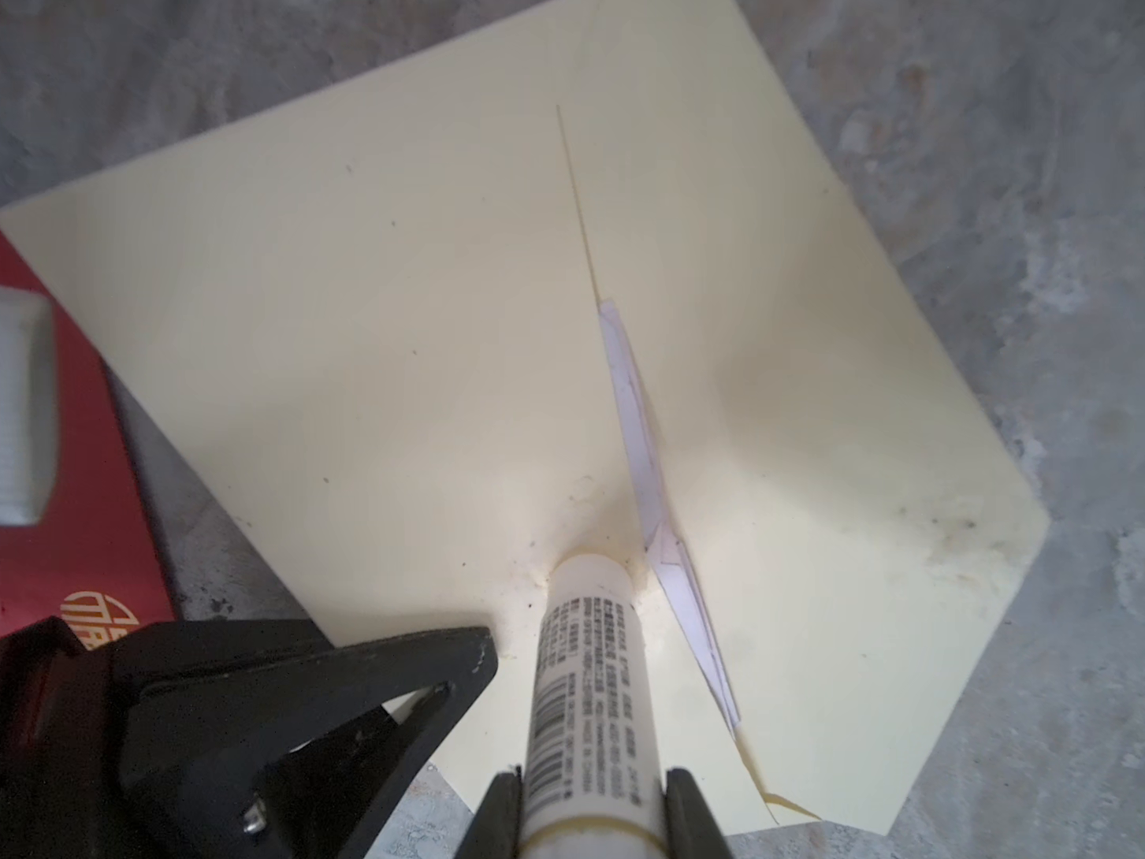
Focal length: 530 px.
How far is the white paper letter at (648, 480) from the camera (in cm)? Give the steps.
Actual span ~ 10.6 cm
Edge pixels: (597, 306), (710, 691)
Span in pixels = sqrt((710 - 597)**2 + (691 - 306)**2) = 401 px
Distance from the camera = focal length * actual span / span in pixels = 530 * 10.6 / 401 = 14.0 cm
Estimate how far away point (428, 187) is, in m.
0.111
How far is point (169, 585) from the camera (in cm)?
16.6
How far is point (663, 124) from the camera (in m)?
0.107
